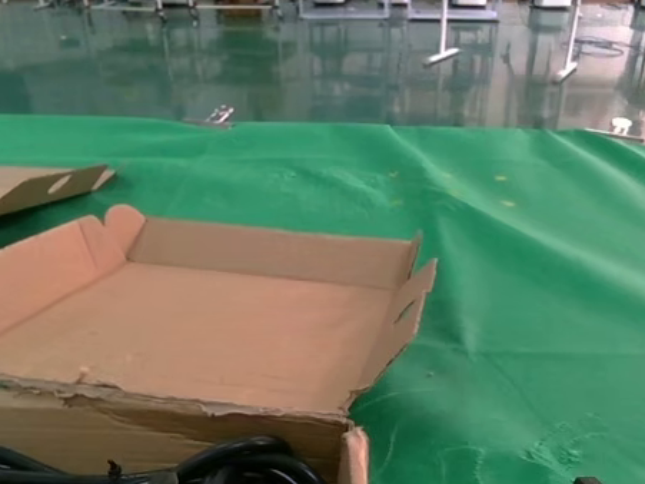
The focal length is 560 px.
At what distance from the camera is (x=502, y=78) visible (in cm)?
304.5

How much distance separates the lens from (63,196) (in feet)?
1.755

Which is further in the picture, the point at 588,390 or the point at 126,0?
the point at 126,0

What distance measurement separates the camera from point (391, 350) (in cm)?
27.3

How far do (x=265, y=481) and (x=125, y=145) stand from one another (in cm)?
53.7

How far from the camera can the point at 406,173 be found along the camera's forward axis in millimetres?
580

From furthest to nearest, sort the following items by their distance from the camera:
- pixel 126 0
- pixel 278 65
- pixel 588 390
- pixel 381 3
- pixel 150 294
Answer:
pixel 126 0 → pixel 381 3 → pixel 278 65 → pixel 150 294 → pixel 588 390

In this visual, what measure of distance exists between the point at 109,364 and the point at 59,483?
0.259 ft

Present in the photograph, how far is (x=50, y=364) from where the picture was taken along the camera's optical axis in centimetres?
31.5

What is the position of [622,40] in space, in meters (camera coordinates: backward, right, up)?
(-3.540, 1.951, 1.307)

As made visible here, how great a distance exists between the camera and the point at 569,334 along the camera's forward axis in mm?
357

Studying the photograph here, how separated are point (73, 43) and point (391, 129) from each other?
4.266 m

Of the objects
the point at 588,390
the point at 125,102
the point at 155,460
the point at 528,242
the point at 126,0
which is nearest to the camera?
the point at 155,460

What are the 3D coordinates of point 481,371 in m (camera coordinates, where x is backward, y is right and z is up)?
(-0.333, 0.097, -0.079)

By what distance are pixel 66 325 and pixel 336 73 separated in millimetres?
3122

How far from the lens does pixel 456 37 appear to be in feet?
12.091

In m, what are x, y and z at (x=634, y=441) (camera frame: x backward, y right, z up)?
(-0.282, 0.166, -0.106)

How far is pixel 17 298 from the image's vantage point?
364mm

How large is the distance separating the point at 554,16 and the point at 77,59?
3.323 metres

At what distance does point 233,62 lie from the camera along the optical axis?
3629mm

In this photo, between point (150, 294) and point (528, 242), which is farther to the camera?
point (528, 242)

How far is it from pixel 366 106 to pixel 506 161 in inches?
91.53

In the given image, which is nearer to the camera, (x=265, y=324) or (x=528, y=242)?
(x=265, y=324)
